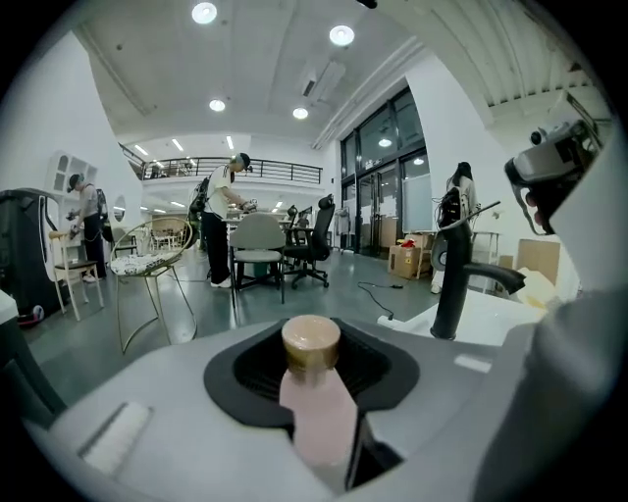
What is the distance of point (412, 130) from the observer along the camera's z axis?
2.611 m

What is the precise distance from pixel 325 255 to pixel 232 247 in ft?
3.505

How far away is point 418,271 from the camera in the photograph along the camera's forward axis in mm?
2008

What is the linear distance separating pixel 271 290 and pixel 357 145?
528.8 centimetres

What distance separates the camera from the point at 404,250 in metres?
2.086

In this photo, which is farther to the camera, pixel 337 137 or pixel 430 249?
pixel 337 137

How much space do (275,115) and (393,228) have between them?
222.90 inches

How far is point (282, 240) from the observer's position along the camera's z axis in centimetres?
123.6

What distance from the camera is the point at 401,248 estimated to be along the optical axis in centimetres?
214.2

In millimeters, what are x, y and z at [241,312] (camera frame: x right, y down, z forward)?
(-567, 507, 1082)

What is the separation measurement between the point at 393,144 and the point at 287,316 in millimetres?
4550

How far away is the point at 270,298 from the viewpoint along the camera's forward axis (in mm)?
1377

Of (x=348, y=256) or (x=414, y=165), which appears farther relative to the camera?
(x=348, y=256)

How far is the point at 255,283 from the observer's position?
1725mm

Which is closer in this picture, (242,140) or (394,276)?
(394,276)

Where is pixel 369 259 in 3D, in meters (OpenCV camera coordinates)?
(1.531, 0.257, 3.800)

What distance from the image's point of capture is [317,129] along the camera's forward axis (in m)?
5.036

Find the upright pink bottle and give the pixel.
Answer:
(316, 403)
